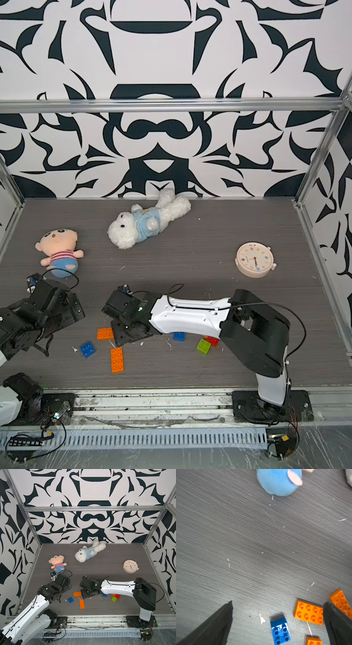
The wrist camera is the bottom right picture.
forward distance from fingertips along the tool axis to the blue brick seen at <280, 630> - 4.0 cm
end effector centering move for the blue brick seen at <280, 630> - 0.8 cm right, 11.2 cm down
